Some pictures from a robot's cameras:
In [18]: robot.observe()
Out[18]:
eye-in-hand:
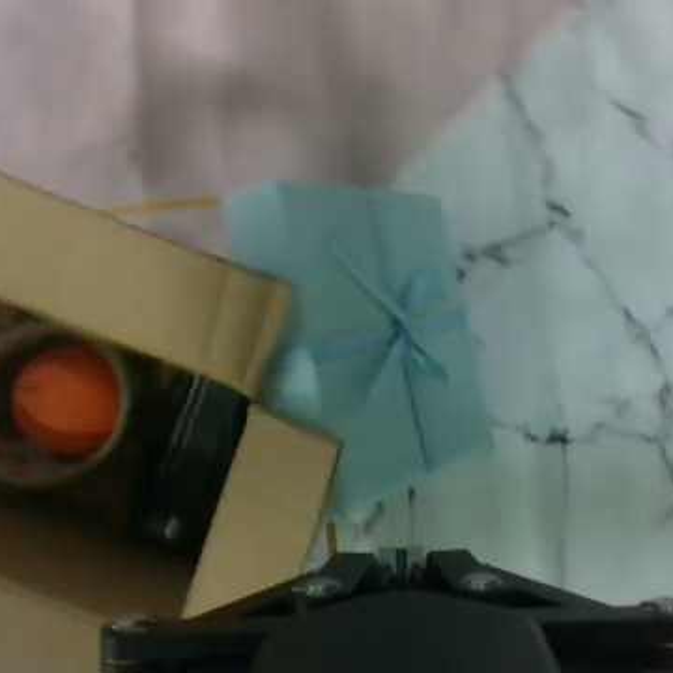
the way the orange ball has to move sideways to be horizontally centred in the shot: right.
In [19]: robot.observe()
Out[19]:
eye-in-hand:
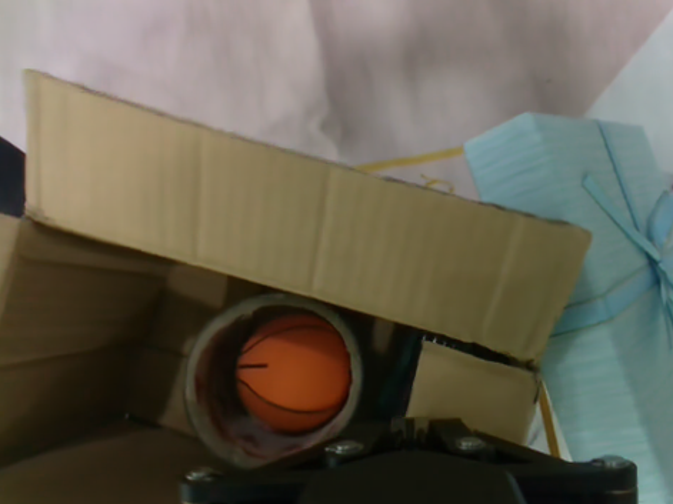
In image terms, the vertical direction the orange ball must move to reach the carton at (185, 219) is up.
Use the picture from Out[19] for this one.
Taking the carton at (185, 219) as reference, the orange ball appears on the right side in the photo.
